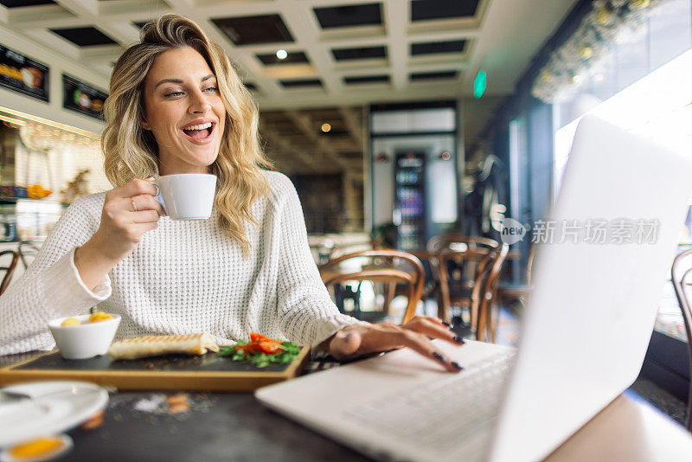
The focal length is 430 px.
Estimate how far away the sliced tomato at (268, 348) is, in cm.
67.4
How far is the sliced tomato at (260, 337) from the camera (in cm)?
71.0
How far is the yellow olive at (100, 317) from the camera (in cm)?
71.5
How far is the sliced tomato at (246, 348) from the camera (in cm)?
68.2
